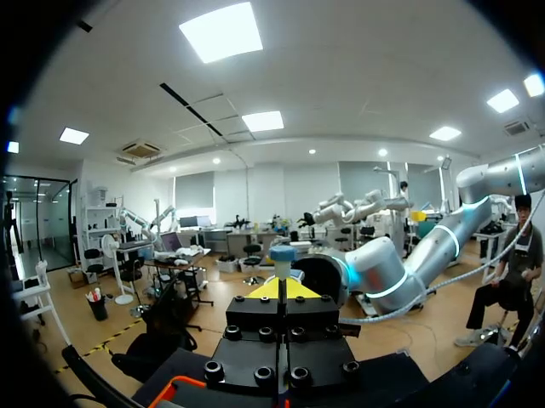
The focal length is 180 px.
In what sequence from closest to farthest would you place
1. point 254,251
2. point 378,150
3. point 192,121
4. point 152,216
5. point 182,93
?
point 182,93
point 192,121
point 254,251
point 378,150
point 152,216

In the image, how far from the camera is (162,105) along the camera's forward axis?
65.70 inches

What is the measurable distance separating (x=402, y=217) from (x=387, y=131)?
2084mm

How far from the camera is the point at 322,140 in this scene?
10.889 ft

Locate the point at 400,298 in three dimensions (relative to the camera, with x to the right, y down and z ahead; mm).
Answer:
(240, 173, 274)

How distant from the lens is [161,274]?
2.059m

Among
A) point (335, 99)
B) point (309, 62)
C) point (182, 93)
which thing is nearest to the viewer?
point (309, 62)

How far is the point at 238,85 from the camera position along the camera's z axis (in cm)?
166.5

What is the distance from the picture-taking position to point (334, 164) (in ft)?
15.630

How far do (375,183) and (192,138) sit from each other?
15.626 ft

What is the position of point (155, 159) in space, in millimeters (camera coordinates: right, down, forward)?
(-3059, -1308, 3493)

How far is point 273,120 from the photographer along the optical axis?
2.582 metres

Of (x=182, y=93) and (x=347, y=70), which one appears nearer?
(x=347, y=70)

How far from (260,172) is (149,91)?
3.587 meters

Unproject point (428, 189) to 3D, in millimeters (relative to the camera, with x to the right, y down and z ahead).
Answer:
(4736, -736, 4339)

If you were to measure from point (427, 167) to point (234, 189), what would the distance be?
6.138 meters

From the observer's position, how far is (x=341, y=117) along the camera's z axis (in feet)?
8.379

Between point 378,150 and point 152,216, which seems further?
point 152,216

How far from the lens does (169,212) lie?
9.057 ft

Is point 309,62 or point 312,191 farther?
point 312,191

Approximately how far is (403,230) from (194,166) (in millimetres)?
4678

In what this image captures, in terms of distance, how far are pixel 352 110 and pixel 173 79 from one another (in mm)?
2453

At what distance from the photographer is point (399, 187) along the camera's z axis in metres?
1.780
